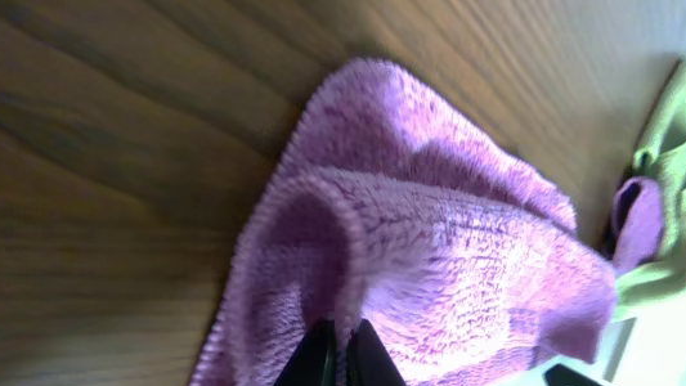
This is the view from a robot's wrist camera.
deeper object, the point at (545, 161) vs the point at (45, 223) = The point at (545, 161).
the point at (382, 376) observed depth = 6.6 cm.
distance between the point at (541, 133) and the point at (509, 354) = 12.4 cm.
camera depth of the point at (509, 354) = 23.3 cm.
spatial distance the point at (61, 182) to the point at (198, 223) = 2.9 cm.
